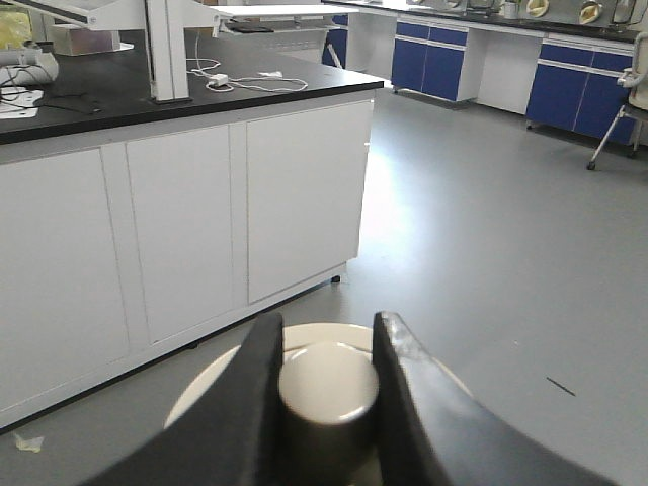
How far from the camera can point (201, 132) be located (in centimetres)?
131.1

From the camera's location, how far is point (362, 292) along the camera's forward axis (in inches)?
76.05

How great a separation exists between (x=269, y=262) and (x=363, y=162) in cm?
49.6

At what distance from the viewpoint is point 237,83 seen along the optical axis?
150.1 centimetres

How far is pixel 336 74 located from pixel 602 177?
2.281m

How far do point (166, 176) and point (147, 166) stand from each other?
0.059 metres

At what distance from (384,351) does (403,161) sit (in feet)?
10.720

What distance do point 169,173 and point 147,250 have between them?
0.224 meters

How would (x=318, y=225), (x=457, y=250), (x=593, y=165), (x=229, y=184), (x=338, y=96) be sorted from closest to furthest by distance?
(x=229, y=184) < (x=338, y=96) < (x=318, y=225) < (x=457, y=250) < (x=593, y=165)

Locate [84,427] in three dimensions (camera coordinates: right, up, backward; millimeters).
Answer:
(-634, -537, -1341)

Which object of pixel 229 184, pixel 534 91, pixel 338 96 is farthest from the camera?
pixel 534 91

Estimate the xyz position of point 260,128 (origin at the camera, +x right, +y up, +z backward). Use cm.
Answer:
(-17.7, 28.2, -142.9)

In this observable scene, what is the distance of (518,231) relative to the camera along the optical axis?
2460 millimetres

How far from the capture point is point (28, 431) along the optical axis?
132.4 centimetres

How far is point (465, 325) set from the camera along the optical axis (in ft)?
5.829

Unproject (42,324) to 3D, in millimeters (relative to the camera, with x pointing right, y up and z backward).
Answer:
(-699, -245, -1254)

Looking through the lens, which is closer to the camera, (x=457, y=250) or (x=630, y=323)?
(x=630, y=323)

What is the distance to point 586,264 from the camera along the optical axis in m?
2.201

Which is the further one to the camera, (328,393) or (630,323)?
(630,323)

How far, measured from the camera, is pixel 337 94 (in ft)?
5.169

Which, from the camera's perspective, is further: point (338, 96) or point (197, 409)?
point (338, 96)

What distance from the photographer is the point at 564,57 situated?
370.6cm

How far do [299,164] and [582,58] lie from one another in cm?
298.1
